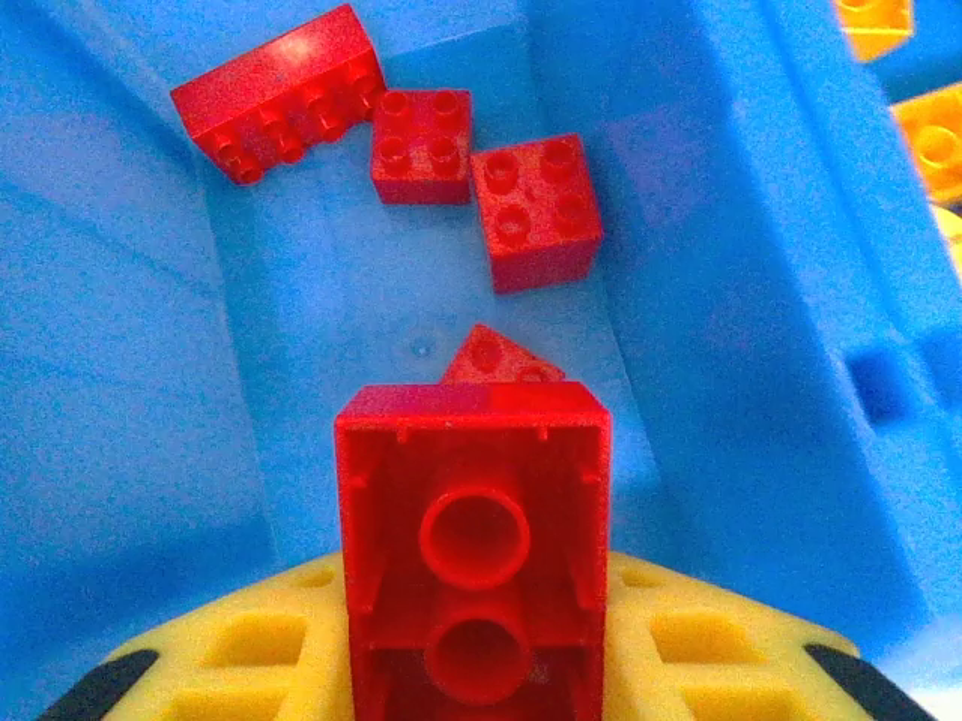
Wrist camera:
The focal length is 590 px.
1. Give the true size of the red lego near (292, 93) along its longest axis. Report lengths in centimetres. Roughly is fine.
6
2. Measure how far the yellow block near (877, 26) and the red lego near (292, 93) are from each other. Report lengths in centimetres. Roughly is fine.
18
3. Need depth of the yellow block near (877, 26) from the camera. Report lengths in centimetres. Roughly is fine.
18
